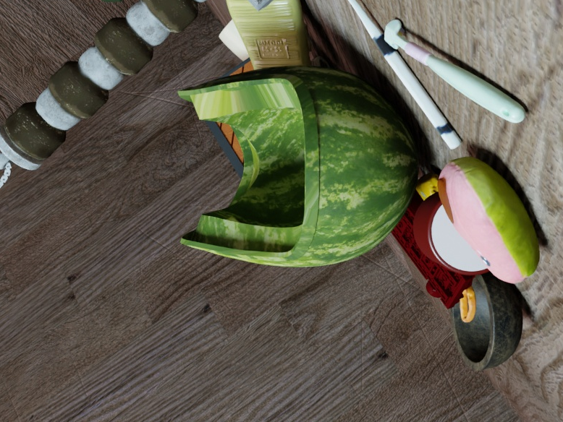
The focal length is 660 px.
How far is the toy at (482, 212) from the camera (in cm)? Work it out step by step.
Edge pixels: (447, 163), (534, 271)
True size across the line of sight ≈ 10.7 cm
Size in pixels = √((534 - 447)² + (271 - 163)²) = 139 px
Depth = focal length × true size / size in pixels = 660 × 10.7 / 139 = 50.8 cm
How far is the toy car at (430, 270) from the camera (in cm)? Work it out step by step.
Edge pixels: (403, 214), (459, 299)
True size across the line of sight ≈ 11.9 cm
Size in pixels = √((459 - 403)² + (299 - 214)²) = 102 px
Depth = focal length × true size / size in pixels = 660 × 11.9 / 102 = 77.0 cm
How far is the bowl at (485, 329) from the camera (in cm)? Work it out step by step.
Edge pixels: (485, 273), (484, 369)
True size across the line of sight ≈ 11.4 cm
Size in pixels = √((485 - 484)² + (369 - 273)²) = 96 px
Depth = focal length × true size / size in pixels = 660 × 11.4 / 96 = 78.4 cm
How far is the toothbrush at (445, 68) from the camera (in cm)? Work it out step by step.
Edge pixels: (385, 26), (522, 120)
True size across the line of sight ≈ 10.8 cm
Size in pixels = √((522 - 385)² + (120 - 26)²) = 166 px
Depth = focal length × true size / size in pixels = 660 × 10.8 / 166 = 42.9 cm
